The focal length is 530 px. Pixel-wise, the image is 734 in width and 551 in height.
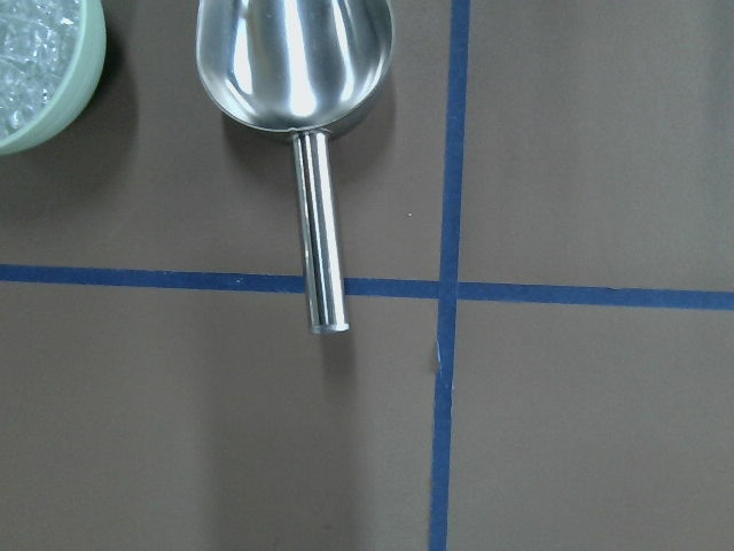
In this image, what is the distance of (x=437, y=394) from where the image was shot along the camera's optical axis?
293 mm

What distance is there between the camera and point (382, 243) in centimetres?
29.2

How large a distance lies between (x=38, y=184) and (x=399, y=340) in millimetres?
226

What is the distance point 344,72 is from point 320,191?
6.5cm

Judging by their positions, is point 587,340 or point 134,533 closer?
point 587,340

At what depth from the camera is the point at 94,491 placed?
0.310 m

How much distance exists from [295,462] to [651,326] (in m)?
0.209

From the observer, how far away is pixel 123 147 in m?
0.301

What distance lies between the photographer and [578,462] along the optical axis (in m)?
0.289

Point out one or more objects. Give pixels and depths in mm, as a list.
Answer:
- metal scoop (301, 69): 264 mm

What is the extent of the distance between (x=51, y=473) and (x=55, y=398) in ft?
0.147

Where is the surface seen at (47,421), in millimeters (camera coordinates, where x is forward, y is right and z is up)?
(310, -188, -87)

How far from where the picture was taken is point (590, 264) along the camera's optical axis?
0.935 feet

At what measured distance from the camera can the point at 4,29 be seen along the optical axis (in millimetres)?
269

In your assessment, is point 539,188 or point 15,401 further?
point 15,401

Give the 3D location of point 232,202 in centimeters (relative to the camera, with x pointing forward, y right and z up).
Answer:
(29.8, -7.6, 4.0)

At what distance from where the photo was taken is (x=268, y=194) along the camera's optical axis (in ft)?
0.972
